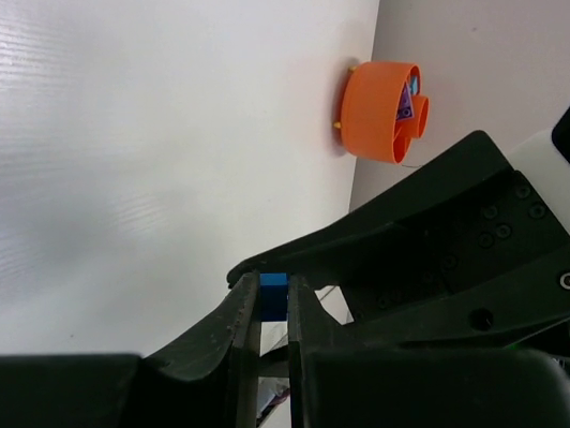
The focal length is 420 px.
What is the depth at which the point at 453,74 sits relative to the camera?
733mm

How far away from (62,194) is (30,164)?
0.091ft

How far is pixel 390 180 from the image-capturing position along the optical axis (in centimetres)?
82.7

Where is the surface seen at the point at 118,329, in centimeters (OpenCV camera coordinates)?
(-13.1, 9.1, 32.9)

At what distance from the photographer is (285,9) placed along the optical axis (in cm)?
44.4

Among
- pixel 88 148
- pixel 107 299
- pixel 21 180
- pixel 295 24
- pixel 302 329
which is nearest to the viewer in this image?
pixel 302 329

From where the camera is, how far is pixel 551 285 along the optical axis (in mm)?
146

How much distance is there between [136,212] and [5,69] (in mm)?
129

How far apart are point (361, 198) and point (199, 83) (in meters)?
0.566

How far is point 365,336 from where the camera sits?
148 mm

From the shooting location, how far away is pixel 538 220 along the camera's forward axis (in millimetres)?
166

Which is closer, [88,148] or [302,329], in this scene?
[302,329]

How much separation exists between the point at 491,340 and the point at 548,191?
6.9 centimetres

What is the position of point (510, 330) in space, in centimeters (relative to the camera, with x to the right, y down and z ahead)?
(8.2, 4.3, 14.9)

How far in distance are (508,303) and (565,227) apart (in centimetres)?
4.8

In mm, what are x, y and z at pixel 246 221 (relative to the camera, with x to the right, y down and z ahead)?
(-42, 9, 472)

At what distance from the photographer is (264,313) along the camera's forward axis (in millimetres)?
142

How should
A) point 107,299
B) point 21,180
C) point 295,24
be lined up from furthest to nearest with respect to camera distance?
point 295,24 > point 107,299 > point 21,180

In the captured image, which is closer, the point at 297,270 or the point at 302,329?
the point at 302,329

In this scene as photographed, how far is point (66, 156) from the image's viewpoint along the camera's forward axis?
26.0cm

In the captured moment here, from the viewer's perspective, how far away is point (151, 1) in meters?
0.291

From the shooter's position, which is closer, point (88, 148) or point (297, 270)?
point (297, 270)

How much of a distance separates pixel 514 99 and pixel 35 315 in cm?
74.1
